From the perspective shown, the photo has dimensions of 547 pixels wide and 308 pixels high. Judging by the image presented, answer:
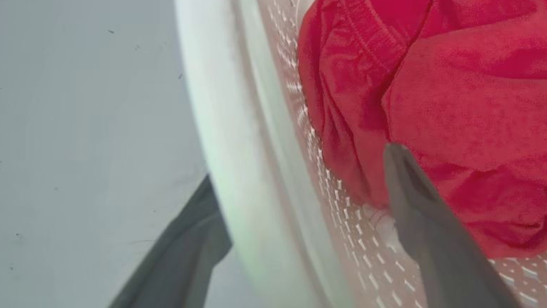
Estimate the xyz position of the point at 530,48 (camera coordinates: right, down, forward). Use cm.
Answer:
(13.4, -5.5, 16.2)

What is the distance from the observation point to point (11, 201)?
11.38 inches

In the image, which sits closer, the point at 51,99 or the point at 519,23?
the point at 519,23

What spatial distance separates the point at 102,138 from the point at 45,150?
47mm

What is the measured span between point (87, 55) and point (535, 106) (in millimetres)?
294

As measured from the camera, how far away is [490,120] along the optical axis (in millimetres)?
157

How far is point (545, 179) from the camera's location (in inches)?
6.09

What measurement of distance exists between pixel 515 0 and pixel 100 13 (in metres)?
0.277

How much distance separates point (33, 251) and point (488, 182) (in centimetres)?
32.1

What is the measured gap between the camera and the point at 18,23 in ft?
0.911

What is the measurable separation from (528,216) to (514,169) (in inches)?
1.09

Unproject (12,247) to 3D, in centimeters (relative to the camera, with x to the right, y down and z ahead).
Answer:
(-19.8, 7.1, 29.4)

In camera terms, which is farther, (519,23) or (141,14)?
(141,14)

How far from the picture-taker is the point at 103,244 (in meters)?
0.276

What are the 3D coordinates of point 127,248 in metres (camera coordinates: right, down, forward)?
(-0.105, 0.068, 0.274)

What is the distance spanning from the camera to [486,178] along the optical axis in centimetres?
17.3

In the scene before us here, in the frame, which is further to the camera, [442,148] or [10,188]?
[10,188]

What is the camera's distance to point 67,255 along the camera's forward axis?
0.284 m

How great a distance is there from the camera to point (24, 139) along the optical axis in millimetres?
285

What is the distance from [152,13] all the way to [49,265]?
0.204 meters

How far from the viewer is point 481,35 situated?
0.543 ft
